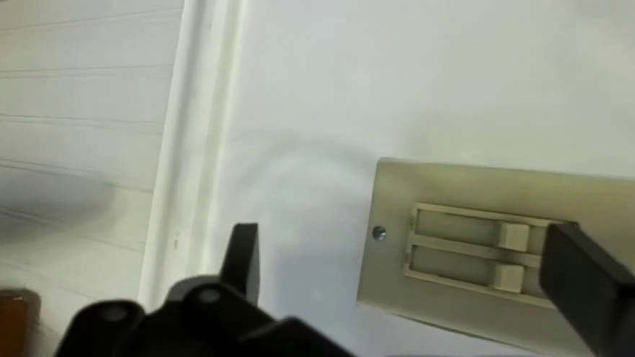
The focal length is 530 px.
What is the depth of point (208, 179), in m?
0.358
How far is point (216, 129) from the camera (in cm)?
35.9
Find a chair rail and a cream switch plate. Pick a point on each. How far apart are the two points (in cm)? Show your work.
Chair rail: pixel (195, 105), depth ≈ 36.6 cm
Cream switch plate: pixel (509, 186), depth ≈ 21.5 cm
Difference across the image ≈ 16.8 cm
Depth difference = 36.6 - 21.5 = 15.1 cm
Straight-line distance = √(difference across the image² + depth difference²) = √(16.8² + 15.1²) = 22.6 cm
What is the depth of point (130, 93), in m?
0.410
